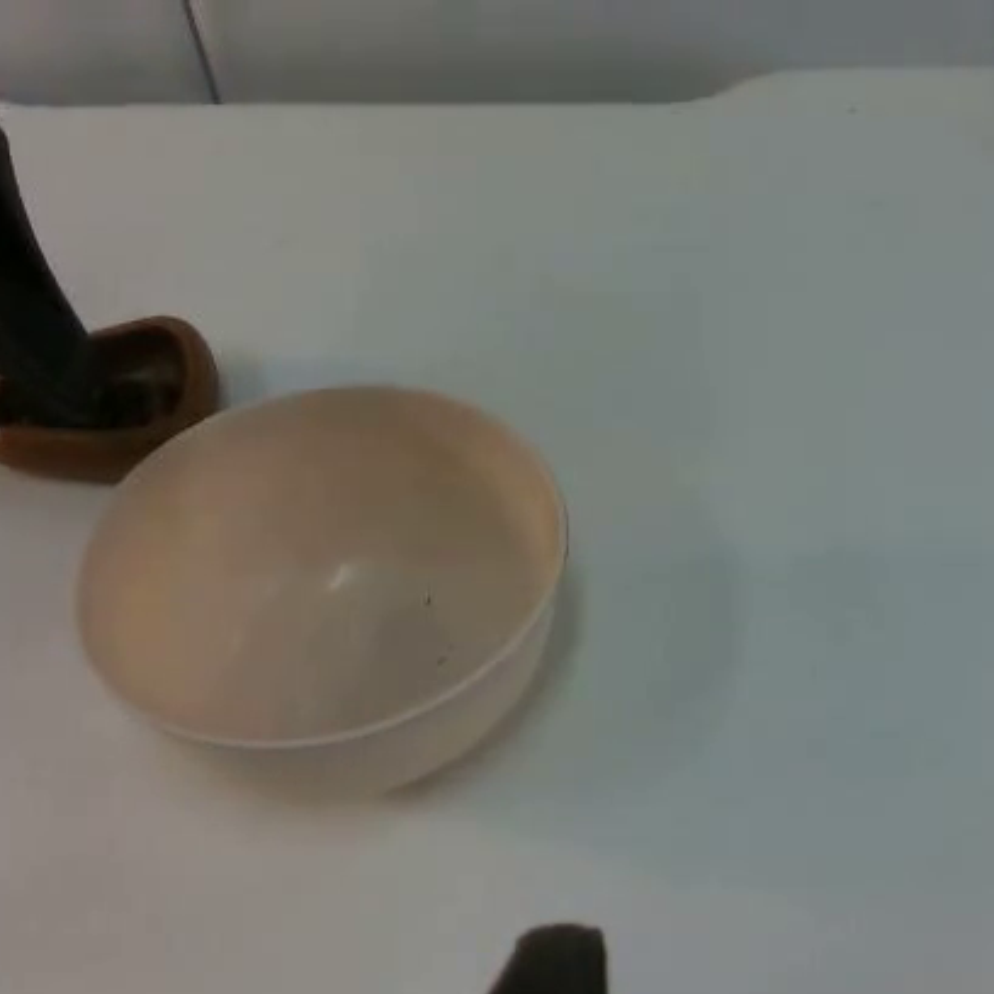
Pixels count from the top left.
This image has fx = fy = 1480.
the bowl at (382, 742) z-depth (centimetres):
41
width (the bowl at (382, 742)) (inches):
6
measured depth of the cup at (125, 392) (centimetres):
57
